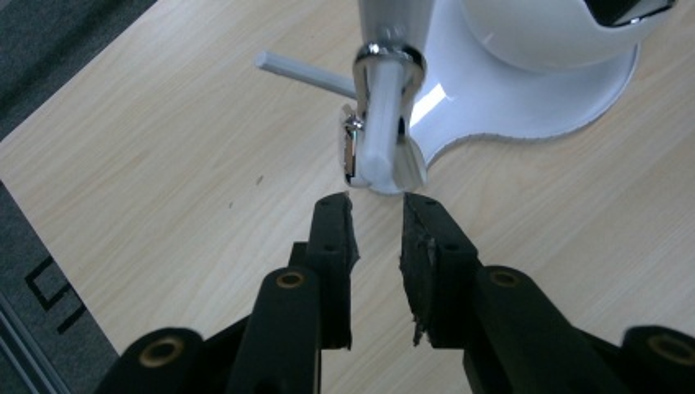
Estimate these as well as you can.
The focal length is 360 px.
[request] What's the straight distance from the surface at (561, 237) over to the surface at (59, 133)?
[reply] Looks like 0.451 meters.
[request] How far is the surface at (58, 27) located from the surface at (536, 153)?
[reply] 1.513 meters
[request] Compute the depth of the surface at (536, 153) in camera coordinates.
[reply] Estimated at 0.282 meters.
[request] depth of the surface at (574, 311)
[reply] Estimated at 0.264 meters.
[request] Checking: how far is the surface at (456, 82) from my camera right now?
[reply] It's roughly 0.283 meters from the lens.
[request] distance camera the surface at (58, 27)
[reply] The surface at (58, 27) sits about 1.167 meters away.
